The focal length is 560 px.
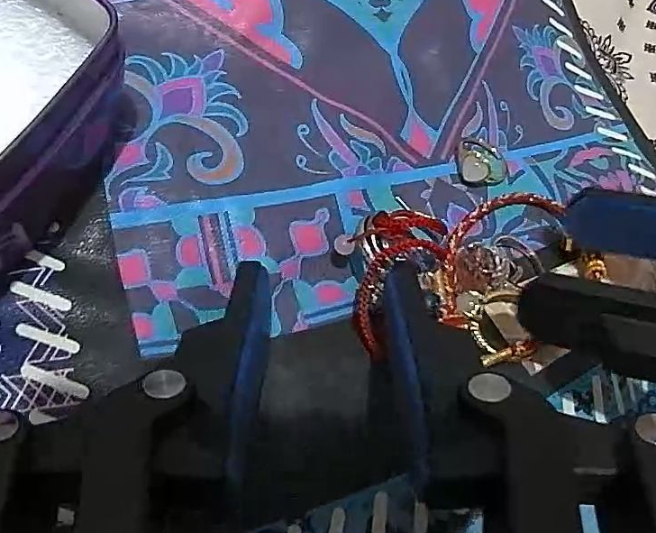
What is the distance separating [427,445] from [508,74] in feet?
0.481

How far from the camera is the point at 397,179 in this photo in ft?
0.495

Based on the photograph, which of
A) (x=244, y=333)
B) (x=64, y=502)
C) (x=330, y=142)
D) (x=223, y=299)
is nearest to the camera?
(x=64, y=502)

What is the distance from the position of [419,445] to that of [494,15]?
159 mm

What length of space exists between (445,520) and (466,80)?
13.2 centimetres

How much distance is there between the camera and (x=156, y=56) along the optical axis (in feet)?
0.453

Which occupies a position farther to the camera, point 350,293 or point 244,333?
point 350,293

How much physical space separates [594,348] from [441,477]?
0.057 meters

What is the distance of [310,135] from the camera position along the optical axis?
0.145 m

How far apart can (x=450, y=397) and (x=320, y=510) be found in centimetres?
4.4

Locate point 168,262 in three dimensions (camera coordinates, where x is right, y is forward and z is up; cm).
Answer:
(-3.5, 11.9, 0.0)

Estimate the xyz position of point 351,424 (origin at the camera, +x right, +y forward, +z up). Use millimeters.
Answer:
(5, 118, -35)

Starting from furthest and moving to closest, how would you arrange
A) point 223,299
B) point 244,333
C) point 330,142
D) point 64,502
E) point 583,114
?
point 583,114 > point 330,142 > point 223,299 > point 244,333 > point 64,502

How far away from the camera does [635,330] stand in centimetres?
10.0

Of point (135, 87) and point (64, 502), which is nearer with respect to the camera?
point (64, 502)

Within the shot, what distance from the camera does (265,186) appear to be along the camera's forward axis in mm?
135

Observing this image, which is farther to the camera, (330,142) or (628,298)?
(330,142)

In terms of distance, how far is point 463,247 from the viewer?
14.7cm

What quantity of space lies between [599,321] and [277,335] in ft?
0.225

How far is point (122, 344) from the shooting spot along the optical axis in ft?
0.354

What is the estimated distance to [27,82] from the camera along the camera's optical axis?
0.098 metres

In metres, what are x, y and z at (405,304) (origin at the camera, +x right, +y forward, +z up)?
(0.015, 0.105, -0.007)

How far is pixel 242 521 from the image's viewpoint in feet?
0.328
